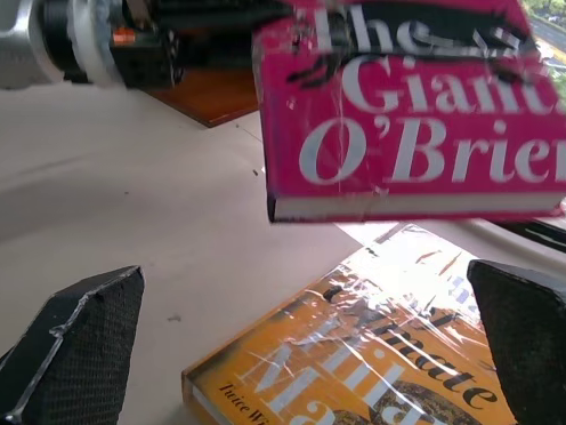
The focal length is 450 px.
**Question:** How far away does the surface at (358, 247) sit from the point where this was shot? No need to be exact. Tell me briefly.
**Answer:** 0.36m, roughly.

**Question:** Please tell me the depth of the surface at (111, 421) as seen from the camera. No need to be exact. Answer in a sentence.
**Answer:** The surface at (111, 421) sits about 0.08m away.

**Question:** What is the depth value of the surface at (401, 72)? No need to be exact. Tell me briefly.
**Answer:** About 0.20m from the camera.

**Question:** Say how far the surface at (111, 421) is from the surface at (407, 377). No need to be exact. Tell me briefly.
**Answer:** 0.21m

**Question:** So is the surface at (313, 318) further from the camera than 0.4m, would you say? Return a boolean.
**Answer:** False

